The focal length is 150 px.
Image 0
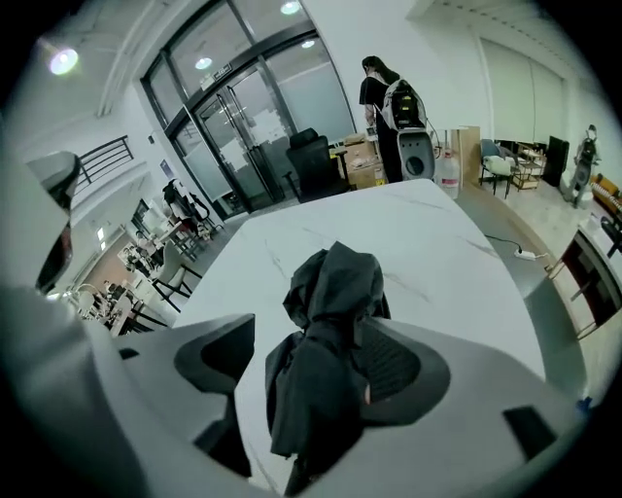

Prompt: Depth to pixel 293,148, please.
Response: 1.62 m.

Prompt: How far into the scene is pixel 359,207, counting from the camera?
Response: 0.37 m.

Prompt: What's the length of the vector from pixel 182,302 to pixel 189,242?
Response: 1.90 m.

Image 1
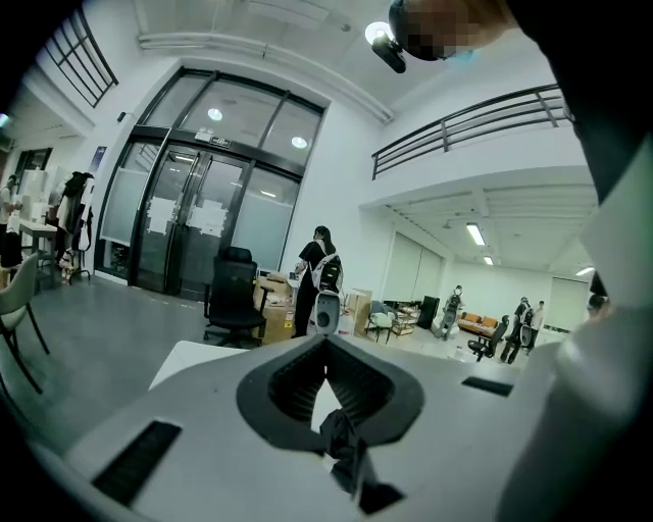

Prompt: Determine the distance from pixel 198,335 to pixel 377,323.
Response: 2.91 m.

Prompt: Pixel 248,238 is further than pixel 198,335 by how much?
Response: 1.04 m.

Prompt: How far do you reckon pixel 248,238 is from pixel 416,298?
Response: 4.89 m.

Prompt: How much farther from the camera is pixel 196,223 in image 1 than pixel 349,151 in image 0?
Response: 0.32 m.

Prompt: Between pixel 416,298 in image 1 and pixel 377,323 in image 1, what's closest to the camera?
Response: Pixel 377,323 in image 1.

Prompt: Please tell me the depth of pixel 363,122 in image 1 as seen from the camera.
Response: 2.79 m.

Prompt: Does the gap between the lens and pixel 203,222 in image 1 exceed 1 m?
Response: Yes.

